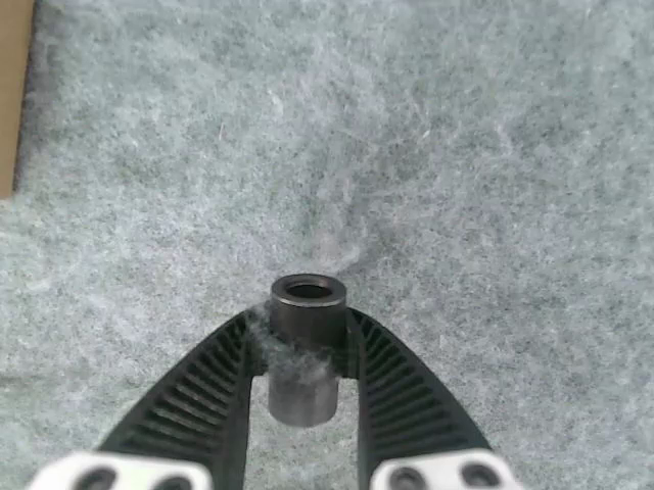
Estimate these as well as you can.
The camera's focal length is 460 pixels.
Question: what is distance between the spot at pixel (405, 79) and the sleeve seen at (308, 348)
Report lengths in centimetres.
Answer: 9 cm

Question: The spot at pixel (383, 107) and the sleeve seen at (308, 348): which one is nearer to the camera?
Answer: The sleeve seen at (308, 348)

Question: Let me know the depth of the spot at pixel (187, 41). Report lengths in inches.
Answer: 6 in

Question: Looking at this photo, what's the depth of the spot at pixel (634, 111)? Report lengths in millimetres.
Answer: 148 mm

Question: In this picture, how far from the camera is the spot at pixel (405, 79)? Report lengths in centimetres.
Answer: 15 cm

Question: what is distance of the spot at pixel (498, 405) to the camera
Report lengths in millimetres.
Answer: 165 mm

